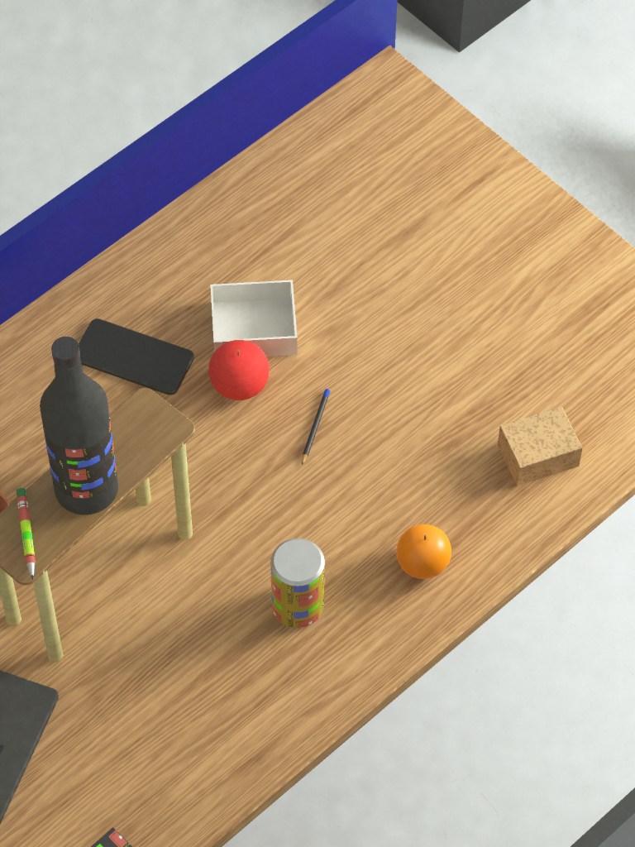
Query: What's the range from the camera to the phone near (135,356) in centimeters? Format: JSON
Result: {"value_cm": 325}
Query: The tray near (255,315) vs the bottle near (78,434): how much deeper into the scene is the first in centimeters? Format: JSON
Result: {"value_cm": 59}
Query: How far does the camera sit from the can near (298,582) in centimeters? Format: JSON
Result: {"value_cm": 295}
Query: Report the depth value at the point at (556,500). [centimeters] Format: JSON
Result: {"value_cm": 315}
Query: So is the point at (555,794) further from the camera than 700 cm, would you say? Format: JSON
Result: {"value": false}
